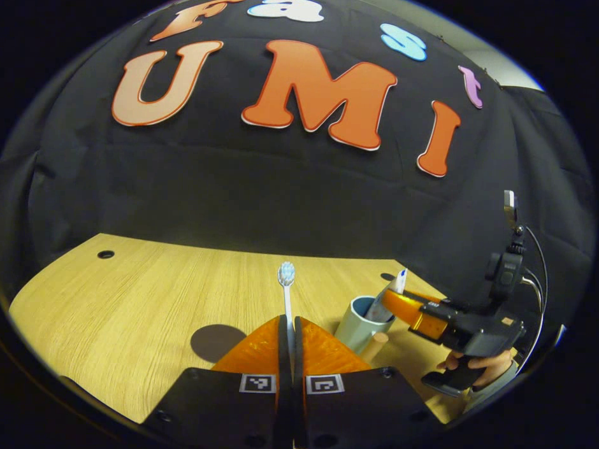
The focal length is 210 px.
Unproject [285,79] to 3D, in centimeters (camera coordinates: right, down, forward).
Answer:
(-2.5, -36.5, 34.3)

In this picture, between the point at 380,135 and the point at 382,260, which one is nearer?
the point at 380,135

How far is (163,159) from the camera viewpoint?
37.2cm

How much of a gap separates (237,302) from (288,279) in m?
0.307

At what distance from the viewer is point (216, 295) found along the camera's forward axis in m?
0.406

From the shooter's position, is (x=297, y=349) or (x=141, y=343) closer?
(x=297, y=349)

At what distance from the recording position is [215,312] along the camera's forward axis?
0.352 meters

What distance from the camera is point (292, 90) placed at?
1.188 feet

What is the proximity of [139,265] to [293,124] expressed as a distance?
557mm

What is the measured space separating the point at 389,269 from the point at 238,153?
0.671 m

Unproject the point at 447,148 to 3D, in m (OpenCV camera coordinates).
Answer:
(0.490, -0.286, 0.498)

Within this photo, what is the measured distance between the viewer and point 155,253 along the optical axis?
0.469 meters

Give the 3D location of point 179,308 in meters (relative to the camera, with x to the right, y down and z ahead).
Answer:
(-0.242, 0.193, 0.328)

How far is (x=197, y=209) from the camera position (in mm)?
456

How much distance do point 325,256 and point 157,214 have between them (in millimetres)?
530

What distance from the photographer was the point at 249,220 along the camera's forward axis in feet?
1.688

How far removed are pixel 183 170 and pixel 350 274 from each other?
0.586 metres

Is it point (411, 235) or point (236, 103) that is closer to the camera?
point (236, 103)

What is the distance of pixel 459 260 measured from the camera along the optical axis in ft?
1.908

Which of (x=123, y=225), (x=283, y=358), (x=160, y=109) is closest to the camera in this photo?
(x=283, y=358)

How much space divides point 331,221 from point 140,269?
55.2cm

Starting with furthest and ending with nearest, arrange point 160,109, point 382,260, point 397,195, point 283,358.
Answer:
point 382,260 → point 397,195 → point 160,109 → point 283,358

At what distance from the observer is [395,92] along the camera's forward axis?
40.6 cm
